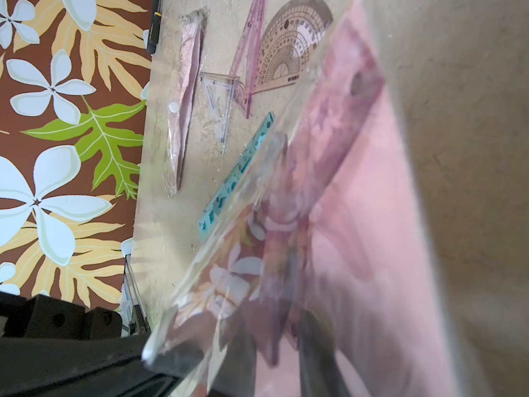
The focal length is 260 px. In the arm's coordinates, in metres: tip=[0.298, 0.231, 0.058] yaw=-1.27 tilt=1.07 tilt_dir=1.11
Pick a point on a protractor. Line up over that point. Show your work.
Protractor: at (300, 23)
Going straight down, the gripper lands at: (358, 308)
Error right in the image ≈ -0.031 m
Error up in the image ≈ 0.161 m
Image right, in the arm's axes = (cos(yaw), sin(yaw)) = (cos(-1.27), sin(-1.27)) = (0.296, -0.955)
Image up, in the arm's axes = (-sin(yaw), cos(yaw)) = (0.955, 0.296)
Move = error right × image right + error up × image up = -0.031 × (0.296, -0.955) + 0.161 × (0.955, 0.296) = (0.145, 0.077) m
New position = tip + move = (0.298, 0.231) + (0.145, 0.077) = (0.443, 0.308) m
Distance to move = √(0.145² + 0.077²) = 0.164 m
Lined up to begin with (within 0.02 m)? 0.164 ≥ 0.02, so no
